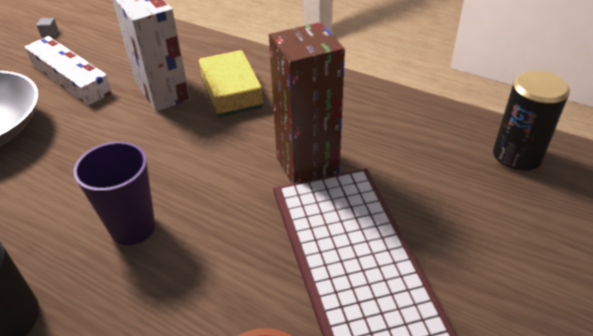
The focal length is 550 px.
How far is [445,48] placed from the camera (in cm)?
227.0

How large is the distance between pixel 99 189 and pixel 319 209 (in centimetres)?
26.0

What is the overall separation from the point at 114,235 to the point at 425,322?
0.371m

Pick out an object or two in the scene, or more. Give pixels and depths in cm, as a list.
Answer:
- sponge [231, 83]: 84.5 cm
- box [151, 45]: 79.2 cm
- can [530, 120]: 68.5 cm

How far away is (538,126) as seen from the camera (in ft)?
2.260

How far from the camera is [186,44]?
100.6cm

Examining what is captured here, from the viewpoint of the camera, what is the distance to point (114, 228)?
64.3 cm

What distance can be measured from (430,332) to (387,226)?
145 millimetres

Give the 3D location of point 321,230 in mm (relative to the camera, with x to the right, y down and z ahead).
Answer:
(30, 75, 657)

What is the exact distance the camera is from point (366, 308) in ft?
1.897

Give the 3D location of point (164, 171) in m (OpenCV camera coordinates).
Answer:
(-0.183, 0.005, 0.763)

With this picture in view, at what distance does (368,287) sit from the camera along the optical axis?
597 millimetres

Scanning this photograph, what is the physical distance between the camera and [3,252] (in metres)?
0.535

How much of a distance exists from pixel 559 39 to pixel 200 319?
173.1cm

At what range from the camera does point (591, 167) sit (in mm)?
750
